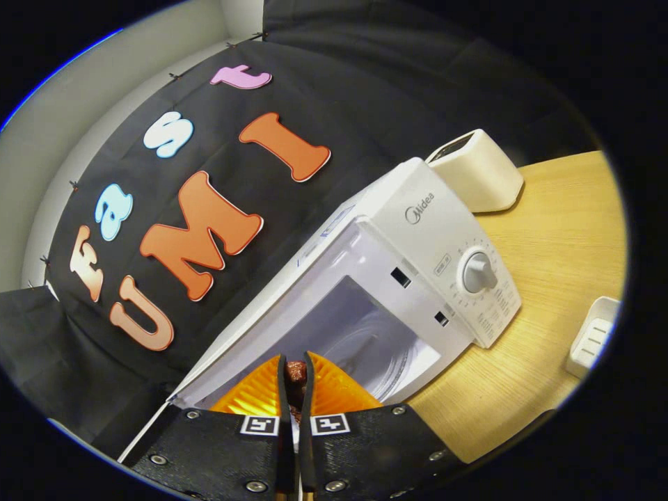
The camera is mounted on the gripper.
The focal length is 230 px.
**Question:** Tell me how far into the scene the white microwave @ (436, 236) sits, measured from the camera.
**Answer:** The camera is 166 millimeters from the white microwave @ (436, 236).

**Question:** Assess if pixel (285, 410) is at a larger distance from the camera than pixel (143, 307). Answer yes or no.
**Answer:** No.

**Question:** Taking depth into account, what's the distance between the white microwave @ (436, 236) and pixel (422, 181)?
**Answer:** About 50 millimeters, straight-line.

